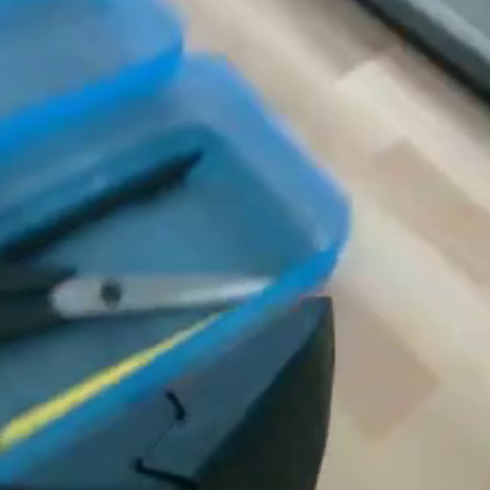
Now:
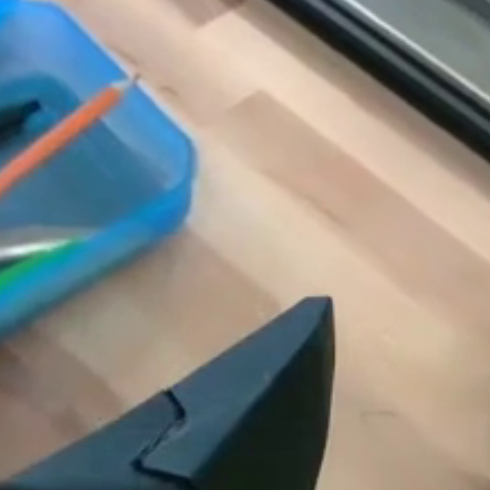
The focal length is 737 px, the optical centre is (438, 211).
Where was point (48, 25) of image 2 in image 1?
[208, 79]
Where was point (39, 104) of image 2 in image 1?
[202, 154]
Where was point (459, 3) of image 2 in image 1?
out of view
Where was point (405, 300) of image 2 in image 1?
out of view
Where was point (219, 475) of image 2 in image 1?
on the gripper
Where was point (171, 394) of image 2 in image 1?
on the gripper
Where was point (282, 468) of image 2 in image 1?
on the gripper
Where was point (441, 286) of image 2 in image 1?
out of view
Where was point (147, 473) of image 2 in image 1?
on the gripper
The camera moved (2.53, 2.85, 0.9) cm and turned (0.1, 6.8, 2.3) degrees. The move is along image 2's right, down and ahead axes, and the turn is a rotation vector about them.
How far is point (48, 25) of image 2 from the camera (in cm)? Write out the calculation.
Match in image 1: (208, 79)
Lens distortion: small
Corrected for the turn = (208, 79) rotated by (-0.1, -6.8, -2.3) degrees = (102, 86)
Parallax in y = 86 - 25 = 61 px
Pixels from centre = 86 - 211 = -125 px
Depth = (focal length × move down - pixels from centre × move ahead) / parallax = (737 × 2.85 - (-125) × 0.9) / 61 = (2100.45 - (-112.5)) / 61 = 2212.95 / 61 = 36.3 cm
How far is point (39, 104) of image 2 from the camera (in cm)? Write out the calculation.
Match in image 1: (202, 154)
Lens distortion: small
Corrected for the turn = (202, 154) rotated by (-0.1, -6.8, -2.3) degrees = (99, 164)
Parallax in x = 99 - 39 = 60 px
Pixels from centre = 99 - 438 = -339 px
Depth = (focal length × move right - pixels from centre × move ahead) / parallax = (737 × 2.53 - (-339) × 0.9) / 60 = (1864.61 - (-305.1)) / 60 = 2169.71 / 60 = 36.2 cm
